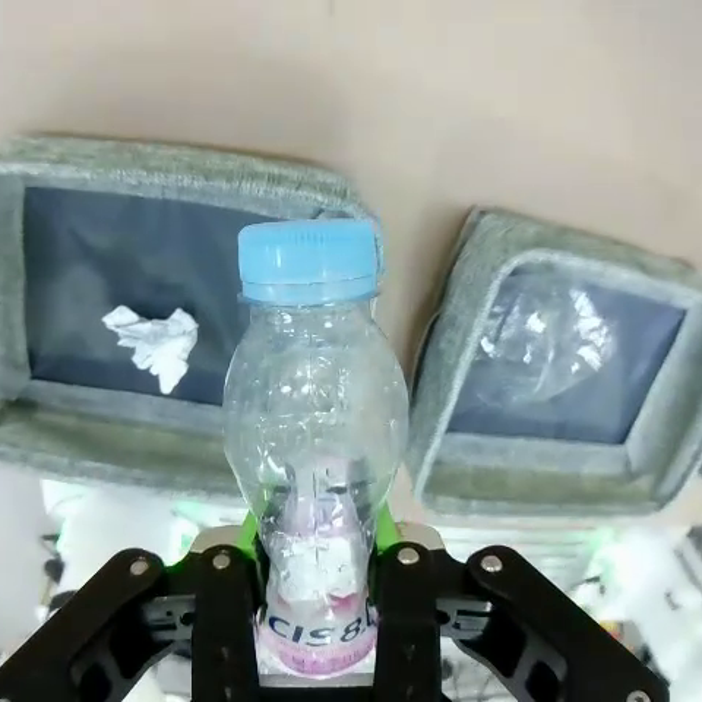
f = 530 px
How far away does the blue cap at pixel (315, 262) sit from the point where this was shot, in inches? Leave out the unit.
4.1
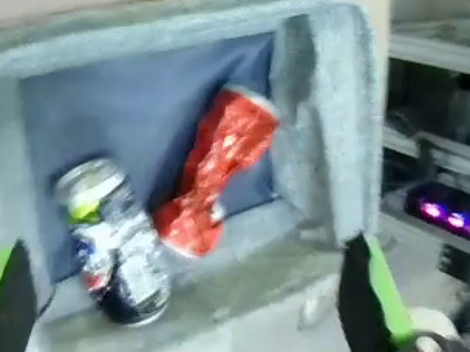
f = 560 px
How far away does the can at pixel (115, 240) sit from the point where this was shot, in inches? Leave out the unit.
14.4
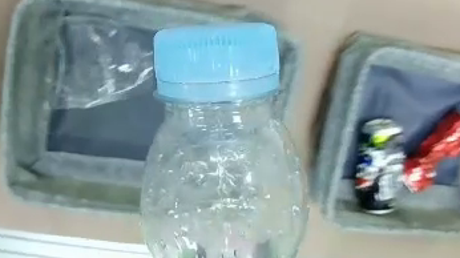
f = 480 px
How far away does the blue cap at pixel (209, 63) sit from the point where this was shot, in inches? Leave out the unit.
4.1
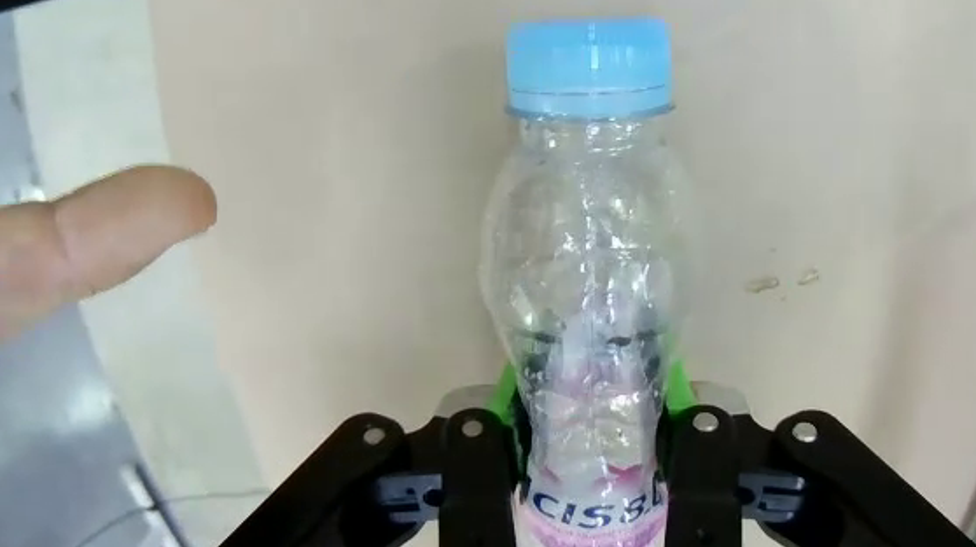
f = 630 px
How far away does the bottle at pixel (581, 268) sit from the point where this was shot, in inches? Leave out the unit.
4.2
